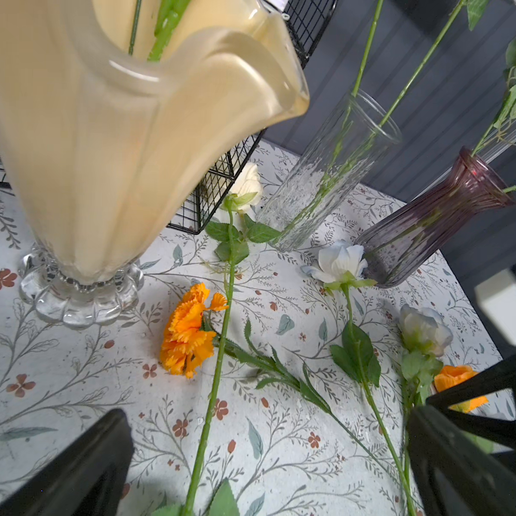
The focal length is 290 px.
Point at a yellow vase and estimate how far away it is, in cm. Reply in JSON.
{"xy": [113, 130], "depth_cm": 9.8}
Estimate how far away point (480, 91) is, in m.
0.59
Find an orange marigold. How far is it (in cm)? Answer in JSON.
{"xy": [188, 342], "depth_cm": 23.2}
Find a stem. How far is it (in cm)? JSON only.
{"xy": [213, 389], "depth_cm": 24.3}
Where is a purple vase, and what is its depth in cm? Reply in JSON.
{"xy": [400, 242], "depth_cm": 45.6}
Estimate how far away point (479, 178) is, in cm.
36.5
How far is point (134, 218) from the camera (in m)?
0.15
